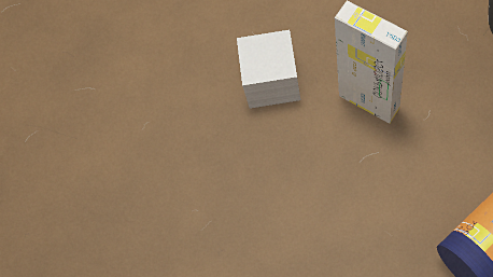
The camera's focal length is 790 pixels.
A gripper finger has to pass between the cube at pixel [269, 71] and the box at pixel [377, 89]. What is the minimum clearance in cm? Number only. 3
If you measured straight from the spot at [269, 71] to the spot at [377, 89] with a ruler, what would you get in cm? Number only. 8
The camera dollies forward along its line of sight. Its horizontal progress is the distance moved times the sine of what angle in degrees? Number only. 24
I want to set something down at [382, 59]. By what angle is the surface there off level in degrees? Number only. 90
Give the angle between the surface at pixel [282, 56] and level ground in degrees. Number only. 0
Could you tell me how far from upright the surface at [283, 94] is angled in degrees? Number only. 0
